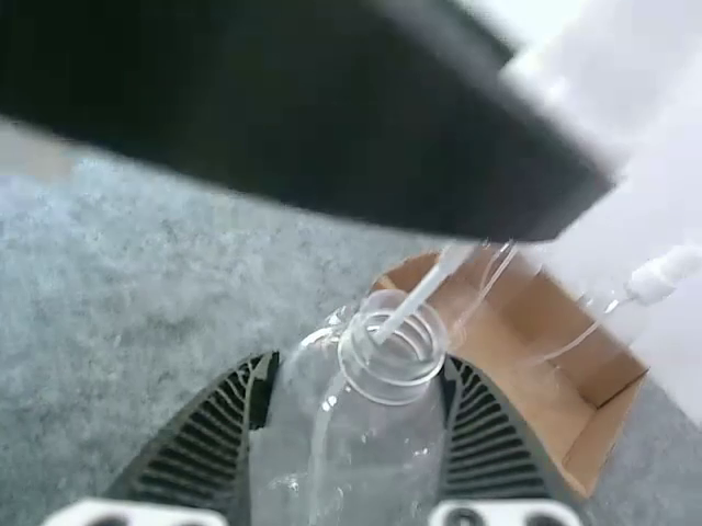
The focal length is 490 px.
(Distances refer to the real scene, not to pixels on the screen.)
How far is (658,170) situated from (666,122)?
42 millimetres

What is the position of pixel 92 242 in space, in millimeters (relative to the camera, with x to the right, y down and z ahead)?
(-155, -12, 286)

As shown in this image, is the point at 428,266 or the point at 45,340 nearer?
the point at 45,340

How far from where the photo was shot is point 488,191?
93mm

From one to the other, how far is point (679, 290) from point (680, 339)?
0.144 ft

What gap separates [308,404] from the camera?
110 mm

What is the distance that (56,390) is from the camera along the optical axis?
222mm

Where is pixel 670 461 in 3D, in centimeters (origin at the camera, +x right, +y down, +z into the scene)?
(24.3, 15.5, 38.8)

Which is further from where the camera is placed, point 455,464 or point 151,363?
point 151,363

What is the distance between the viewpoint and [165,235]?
12.36 inches

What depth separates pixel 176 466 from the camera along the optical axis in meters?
0.082

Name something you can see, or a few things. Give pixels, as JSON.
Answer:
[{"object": "open bottle", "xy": [384, 362]}]

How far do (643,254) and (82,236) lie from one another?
1.498 feet

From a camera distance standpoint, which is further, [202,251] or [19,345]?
[202,251]

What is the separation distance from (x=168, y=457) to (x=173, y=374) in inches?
7.13

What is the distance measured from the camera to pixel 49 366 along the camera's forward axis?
228 mm

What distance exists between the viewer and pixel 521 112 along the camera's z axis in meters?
0.083

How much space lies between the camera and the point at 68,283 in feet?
0.858
